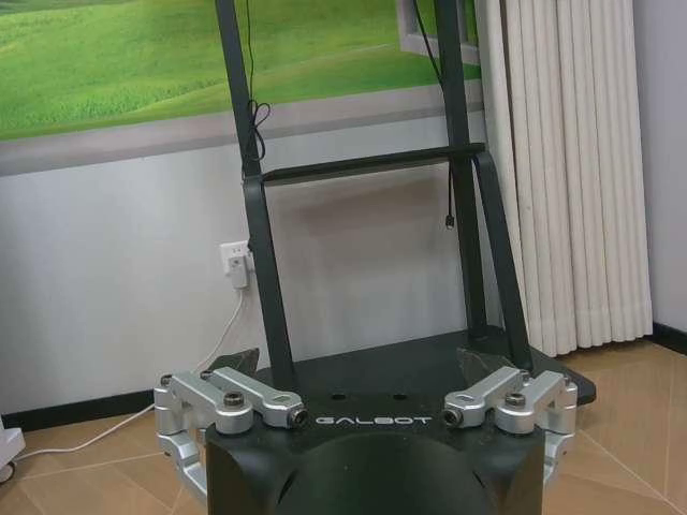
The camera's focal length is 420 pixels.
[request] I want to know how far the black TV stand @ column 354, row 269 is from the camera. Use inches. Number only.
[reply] 46.8
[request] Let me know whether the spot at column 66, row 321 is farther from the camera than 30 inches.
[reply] Yes.
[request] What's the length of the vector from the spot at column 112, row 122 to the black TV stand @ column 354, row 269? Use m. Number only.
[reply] 0.740
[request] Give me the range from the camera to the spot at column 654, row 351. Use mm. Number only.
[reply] 1103
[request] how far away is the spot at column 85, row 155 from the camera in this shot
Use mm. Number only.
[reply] 1070
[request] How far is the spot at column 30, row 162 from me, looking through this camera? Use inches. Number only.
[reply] 41.7
